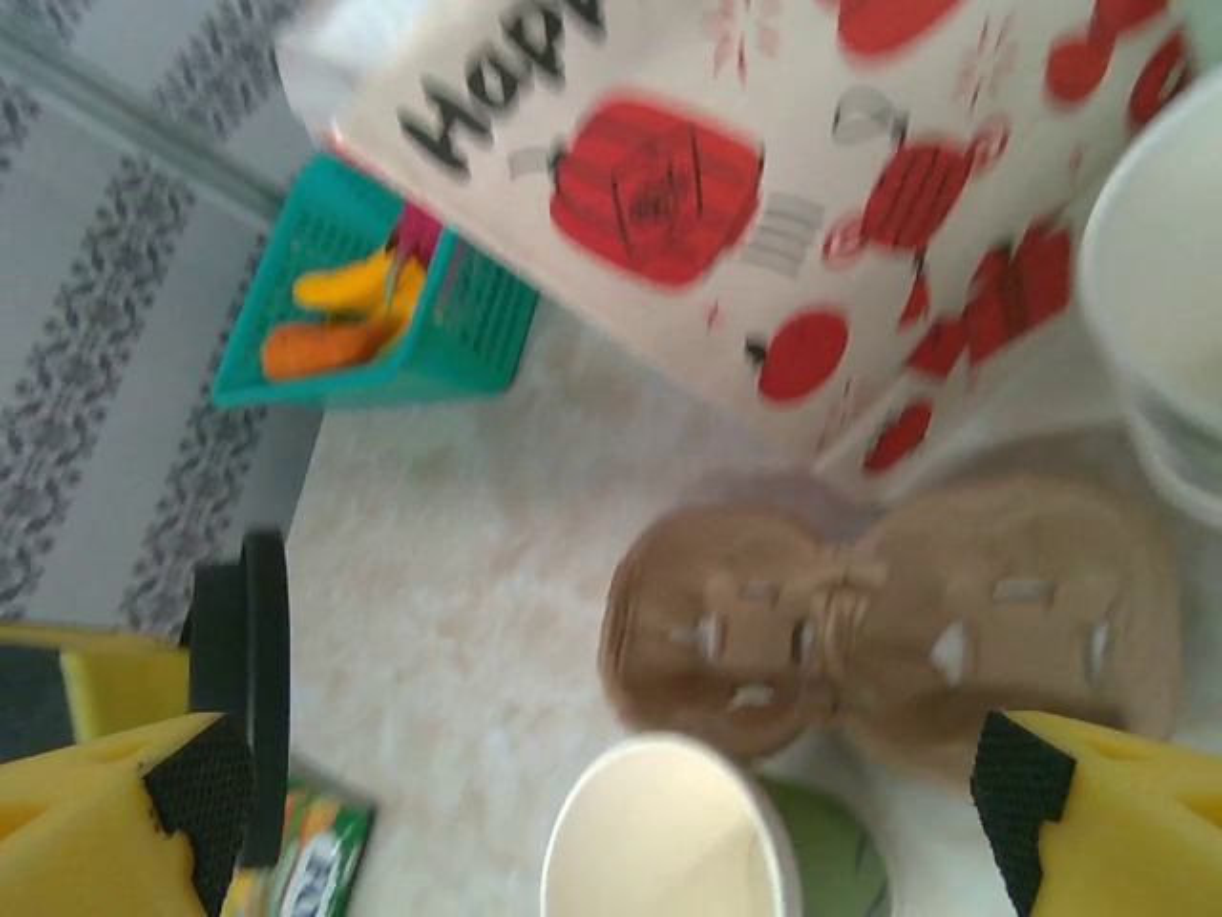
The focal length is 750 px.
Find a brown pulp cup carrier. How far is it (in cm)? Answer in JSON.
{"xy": [1016, 593], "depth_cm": 27.7}
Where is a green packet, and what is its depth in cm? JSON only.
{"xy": [329, 822], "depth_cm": 48.0}
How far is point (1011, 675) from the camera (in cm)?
26.9
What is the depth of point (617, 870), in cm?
25.4
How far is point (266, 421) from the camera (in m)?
0.770
